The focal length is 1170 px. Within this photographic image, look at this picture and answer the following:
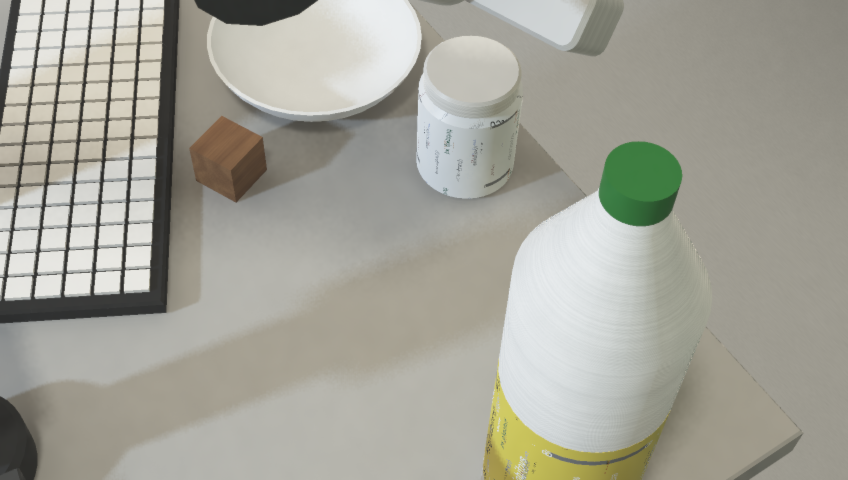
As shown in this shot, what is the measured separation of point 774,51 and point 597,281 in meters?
1.74

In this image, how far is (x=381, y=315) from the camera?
77.7 centimetres

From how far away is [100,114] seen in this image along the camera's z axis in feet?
2.79

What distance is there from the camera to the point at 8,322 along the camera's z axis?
2.504 ft

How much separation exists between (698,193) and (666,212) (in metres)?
1.48

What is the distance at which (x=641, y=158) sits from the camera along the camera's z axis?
0.46 m

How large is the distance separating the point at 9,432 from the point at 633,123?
57.27 inches

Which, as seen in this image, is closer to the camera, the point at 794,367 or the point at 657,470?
the point at 657,470

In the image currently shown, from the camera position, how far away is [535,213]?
83.0cm

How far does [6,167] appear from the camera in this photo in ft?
2.69

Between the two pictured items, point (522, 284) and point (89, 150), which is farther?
point (89, 150)

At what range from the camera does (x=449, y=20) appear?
2.11 meters

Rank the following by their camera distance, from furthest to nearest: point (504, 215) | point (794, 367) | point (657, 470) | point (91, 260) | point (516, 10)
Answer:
point (794, 367) → point (504, 215) → point (91, 260) → point (657, 470) → point (516, 10)

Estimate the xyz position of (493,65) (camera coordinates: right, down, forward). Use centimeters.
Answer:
(4.6, -11.5, 77.5)

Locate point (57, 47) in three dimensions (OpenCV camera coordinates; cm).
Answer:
(-27.9, -14.7, 89.2)

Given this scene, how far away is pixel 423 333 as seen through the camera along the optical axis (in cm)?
76.9

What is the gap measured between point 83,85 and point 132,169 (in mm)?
95
